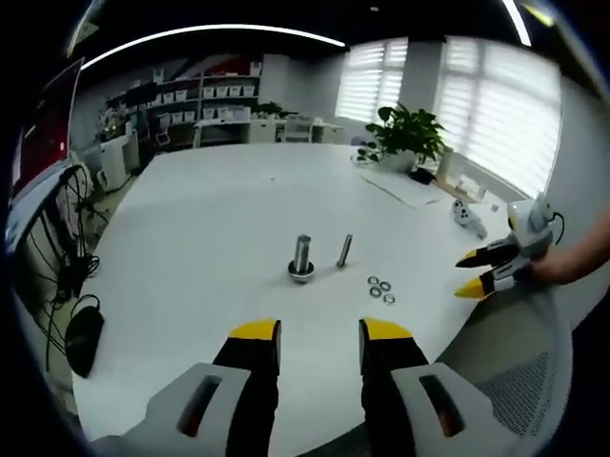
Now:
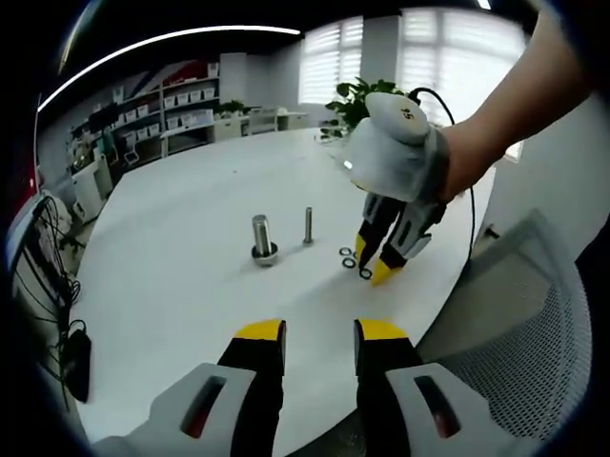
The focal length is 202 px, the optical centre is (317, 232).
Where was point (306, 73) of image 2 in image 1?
[346, 87]
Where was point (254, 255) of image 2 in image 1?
[289, 270]
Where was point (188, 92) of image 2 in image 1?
[228, 86]
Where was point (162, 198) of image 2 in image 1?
[195, 191]
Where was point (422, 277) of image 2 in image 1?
[438, 314]
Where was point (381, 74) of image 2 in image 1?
[421, 101]
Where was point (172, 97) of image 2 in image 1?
[212, 88]
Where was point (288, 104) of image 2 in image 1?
[325, 115]
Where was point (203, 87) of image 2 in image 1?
[244, 83]
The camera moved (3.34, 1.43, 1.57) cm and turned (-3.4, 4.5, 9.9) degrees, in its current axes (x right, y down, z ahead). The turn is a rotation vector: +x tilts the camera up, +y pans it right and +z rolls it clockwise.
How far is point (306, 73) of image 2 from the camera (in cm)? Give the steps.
In image 1: (346, 87)
Lens distortion: too large to triangulate
Depth: about 316.8 cm
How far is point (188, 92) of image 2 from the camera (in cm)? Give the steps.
In image 1: (228, 86)
Lens distortion: too large to triangulate
Depth: about 303.2 cm
